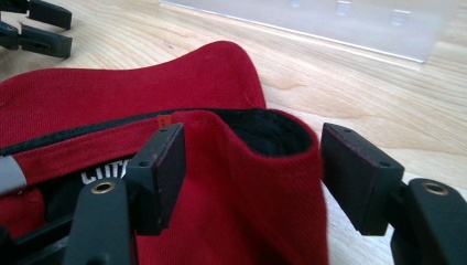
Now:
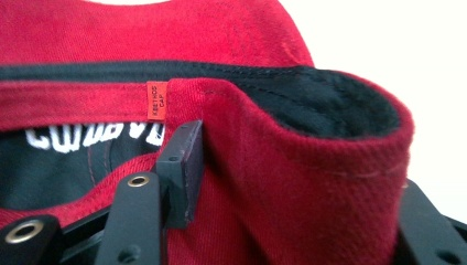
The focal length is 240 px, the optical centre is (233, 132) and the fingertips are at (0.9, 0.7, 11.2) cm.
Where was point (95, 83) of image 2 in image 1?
[123, 125]
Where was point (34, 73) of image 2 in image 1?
[84, 130]
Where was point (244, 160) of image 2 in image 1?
[234, 172]
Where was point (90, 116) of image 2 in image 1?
[125, 150]
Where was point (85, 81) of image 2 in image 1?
[117, 126]
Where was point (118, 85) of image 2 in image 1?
[138, 123]
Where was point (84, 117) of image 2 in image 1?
[121, 151]
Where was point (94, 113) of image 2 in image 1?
[127, 147]
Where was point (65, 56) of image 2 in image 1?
[103, 116]
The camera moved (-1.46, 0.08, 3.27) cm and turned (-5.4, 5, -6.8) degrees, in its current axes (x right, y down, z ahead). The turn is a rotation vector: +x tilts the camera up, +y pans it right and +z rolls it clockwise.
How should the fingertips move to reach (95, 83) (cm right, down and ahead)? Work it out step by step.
Same point in image 1: (123, 125)
Lens distortion: small
With the camera's turn undone = (123, 125) rotated by (5.4, -5, 6.8) degrees = (98, 86)
Disparity in x = 98 − 95 = 3 px, too small to triangulate
Estimated depth ≈ 11.3 cm
Right of the camera = (x − centre x) × depth / focal length = (95 − 233) × 11.3 / 240 = -6.5 cm
Down from the camera = (y − centre y) × depth / focal length = (83 − 132) × 11.3 / 240 = -2.3 cm
From the fingertips = (right, down, depth) − fingertips = (-6.5, -2.3, 11.3) − (0.9, 0.7, 11.2) = (-7.4, -3.0, 0.1) cm
Is that point where the fingertips would close? no
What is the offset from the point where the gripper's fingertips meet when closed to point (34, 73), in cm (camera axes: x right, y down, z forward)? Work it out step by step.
Same point in image 1: (84, 130)
Lens distortion: small
With the camera's turn undone = (84, 130) rotated by (5.4, -5, 6.8) degrees = (55, 86)
Disparity in x = 55 − 34 = 21 px
Pixels from centre = 55 − 233 = -178 px
Depth = (focal length × move right − pixels from centre × move ahead) / disparity = (240 × (-1.46) − (-178) × 3.27) / 21 = (-350.4 − (-582.06)) / 21 = 231.66 / 21 = 11.0 cm
Right of the camera = (x − centre x) × depth / focal length = (34 − 233) × 11.0 / 240 = -9.1 cm
Down from the camera = (y − centre y) × depth / focal length = (73 − 132) × 11.0 / 240 = -2.7 cm
From the fingertips = (right, down, depth) − fingertips = (-9.1, -2.7, 11.0) − (0.9, 0.7, 11.2) = (-10.0, -3.4, -0.2) cm
Is that point where the fingertips would close? no
